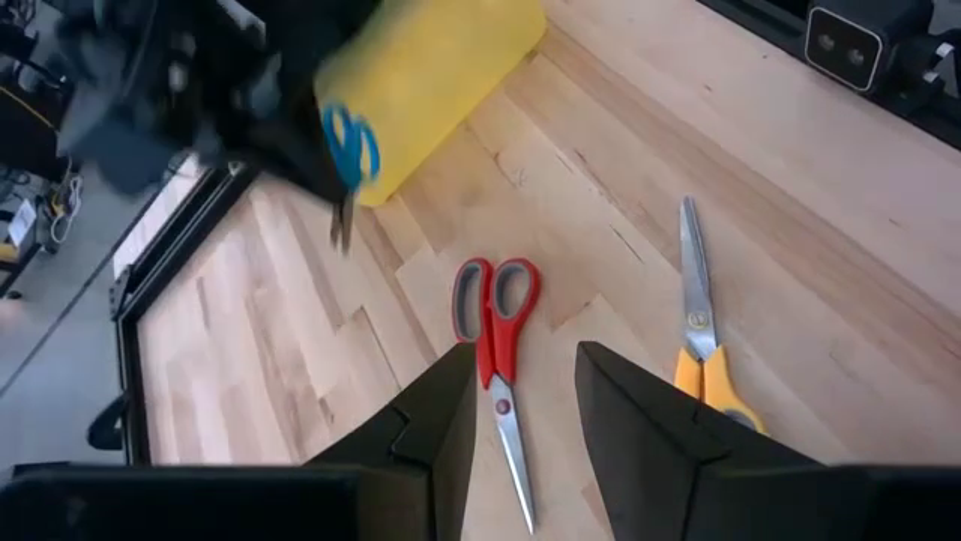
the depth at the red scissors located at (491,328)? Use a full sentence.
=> Along the camera's viewing axis, the red scissors located at (491,328) are 362 millimetres out.
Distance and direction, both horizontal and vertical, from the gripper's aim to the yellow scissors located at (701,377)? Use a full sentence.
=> To aim the arm at the yellow scissors located at (701,377), jog it 114 millimetres to the right and 95 millimetres down.
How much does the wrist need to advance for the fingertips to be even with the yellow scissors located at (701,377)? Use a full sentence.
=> The approach-axis offset between the TCP and the yellow scissors located at (701,377) is 145 millimetres.
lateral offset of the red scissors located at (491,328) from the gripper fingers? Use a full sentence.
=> With respect to the gripper tips, the lateral displacement of the red scissors located at (491,328) is 6 millimetres to the left.
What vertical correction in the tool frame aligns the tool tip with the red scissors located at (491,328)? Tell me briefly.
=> It's 105 millimetres down in the gripper's frame.
